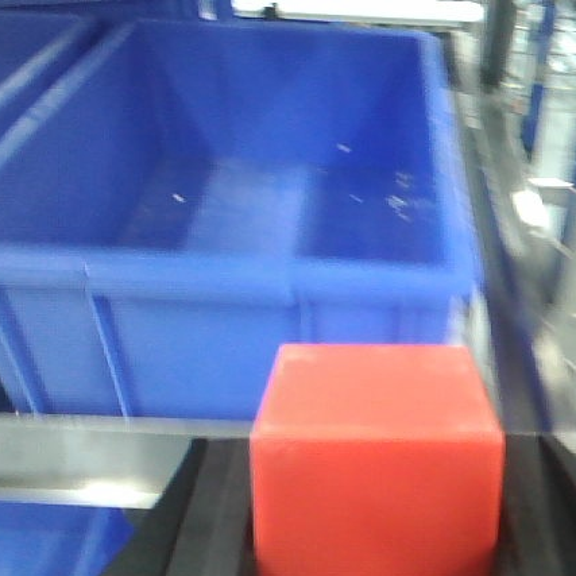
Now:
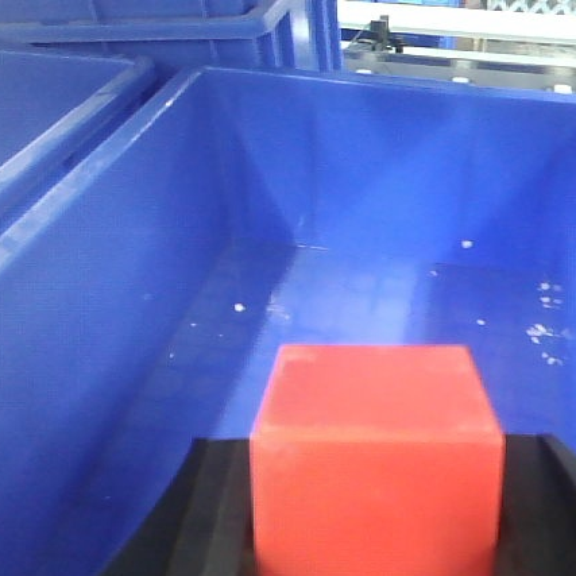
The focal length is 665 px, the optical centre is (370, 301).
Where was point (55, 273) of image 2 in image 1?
[60, 144]
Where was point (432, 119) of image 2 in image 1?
[307, 53]
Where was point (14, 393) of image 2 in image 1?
[43, 217]
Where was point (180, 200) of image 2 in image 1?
[127, 116]
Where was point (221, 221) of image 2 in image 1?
[156, 140]
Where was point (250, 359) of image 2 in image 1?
[190, 228]
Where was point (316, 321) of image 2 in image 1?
[235, 204]
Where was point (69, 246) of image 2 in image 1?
[66, 128]
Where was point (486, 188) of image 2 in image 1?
[351, 103]
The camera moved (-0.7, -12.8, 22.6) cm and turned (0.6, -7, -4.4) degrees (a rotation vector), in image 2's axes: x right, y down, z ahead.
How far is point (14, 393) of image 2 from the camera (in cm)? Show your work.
Match in image 1: (43, 217)
Lens distortion: small
With the camera's turn undone = (43, 217) rotated by (-0.6, 7, 4.4) degrees = (146, 207)
Disparity in y = 207 − 393 = -186 px
Pixels from centre = 207 − 301 = -94 px
Depth = (focal length × move down − pixels from centre × move ahead) ÷ disparity = (665 × (-12.8) − (-94) × 22.6) ÷ (-186) = (-8512 − (-2124.4)) ÷ (-186) = -6387.6 ÷ (-186) = 34.3 cm
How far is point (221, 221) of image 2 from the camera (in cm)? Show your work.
Match in image 1: (156, 140)
Lens distortion: small
With the camera's turn undone = (156, 140) rotated by (-0.6, 7, 4.4) degrees = (255, 140)
Disparity in y = 140 − 221 = -81 px
Pixels from centre = 140 − 301 = -161 px
Depth = (focal length × move down − pixels from centre × move ahead) ÷ disparity = (665 × (-12.8) − (-161) × 22.6) ÷ (-81) = (-8512 − (-3638.6)) ÷ (-81) = -4873.4 ÷ (-81) = 60.2 cm
